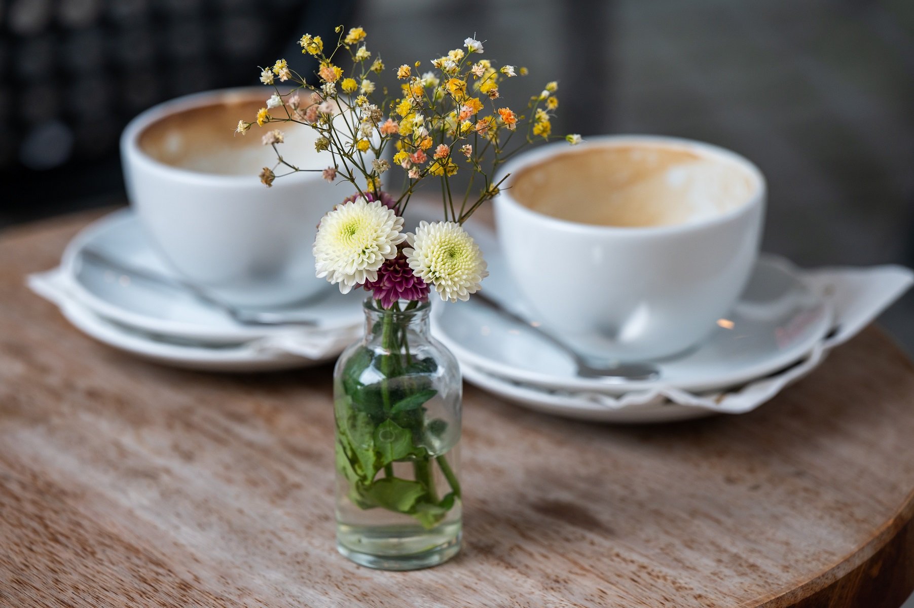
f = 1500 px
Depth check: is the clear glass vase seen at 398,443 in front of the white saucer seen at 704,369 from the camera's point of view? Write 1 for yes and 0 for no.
1
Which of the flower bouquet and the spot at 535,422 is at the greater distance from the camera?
The spot at 535,422
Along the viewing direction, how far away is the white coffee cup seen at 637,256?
59.1 cm
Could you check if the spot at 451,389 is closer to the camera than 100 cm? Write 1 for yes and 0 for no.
1
